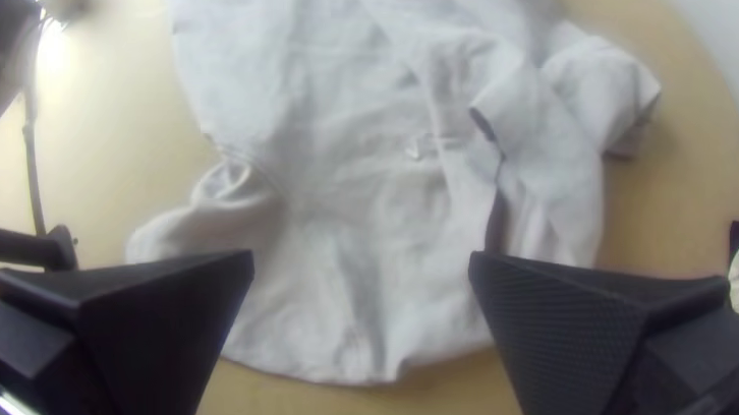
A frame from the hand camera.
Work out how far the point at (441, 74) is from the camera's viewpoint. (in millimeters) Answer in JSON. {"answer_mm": 230}
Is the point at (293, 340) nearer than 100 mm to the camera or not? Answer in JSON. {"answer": false}
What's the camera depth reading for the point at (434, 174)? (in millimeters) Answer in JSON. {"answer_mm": 232}
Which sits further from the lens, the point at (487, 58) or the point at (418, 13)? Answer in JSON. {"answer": "point at (418, 13)"}
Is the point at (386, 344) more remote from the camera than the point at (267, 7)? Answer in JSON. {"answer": false}
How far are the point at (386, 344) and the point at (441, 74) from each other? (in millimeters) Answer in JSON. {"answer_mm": 185}
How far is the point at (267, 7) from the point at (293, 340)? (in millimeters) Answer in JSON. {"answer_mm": 268}
